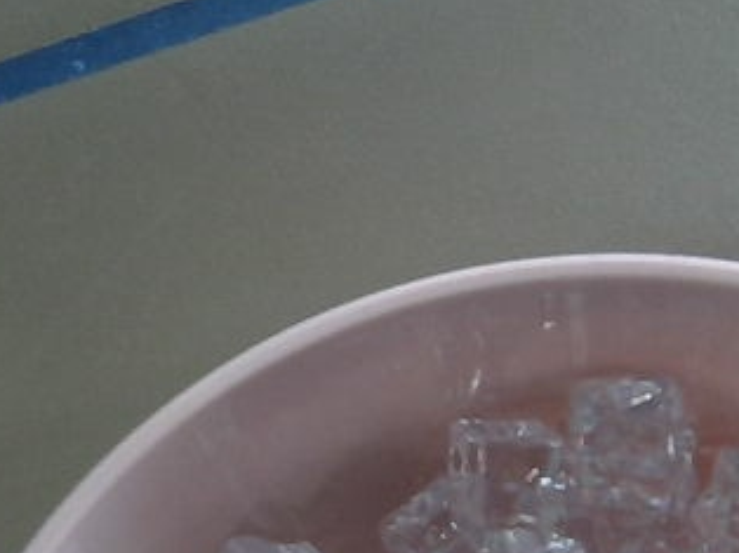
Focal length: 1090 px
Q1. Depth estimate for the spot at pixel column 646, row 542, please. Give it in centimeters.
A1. 20.5 centimeters or so.

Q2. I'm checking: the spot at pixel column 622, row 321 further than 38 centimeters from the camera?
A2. no

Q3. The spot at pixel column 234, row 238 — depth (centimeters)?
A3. 25.7 centimeters from the camera.

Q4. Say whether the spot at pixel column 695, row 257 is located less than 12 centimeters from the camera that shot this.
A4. no

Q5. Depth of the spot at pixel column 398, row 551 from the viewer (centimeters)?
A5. Maybe 20.9 centimeters.

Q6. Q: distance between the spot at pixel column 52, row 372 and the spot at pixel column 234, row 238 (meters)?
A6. About 0.054 meters, straight-line.

